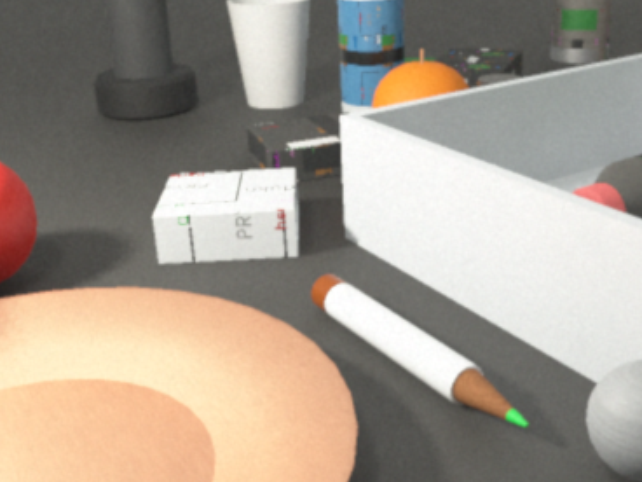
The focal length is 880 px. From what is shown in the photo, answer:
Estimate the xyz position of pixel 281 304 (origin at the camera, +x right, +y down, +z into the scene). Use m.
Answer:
(-0.020, 0.033, 0.451)

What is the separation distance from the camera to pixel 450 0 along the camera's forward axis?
140.1 cm

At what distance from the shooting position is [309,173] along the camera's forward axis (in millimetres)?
626

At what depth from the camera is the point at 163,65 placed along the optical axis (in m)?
0.81

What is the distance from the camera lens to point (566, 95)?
22.71 inches

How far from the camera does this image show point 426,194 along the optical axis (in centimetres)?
44.5

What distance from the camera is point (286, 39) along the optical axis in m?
0.79

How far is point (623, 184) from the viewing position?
1.535 ft

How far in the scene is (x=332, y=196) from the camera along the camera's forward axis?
0.60 m

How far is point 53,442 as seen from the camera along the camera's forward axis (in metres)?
0.34
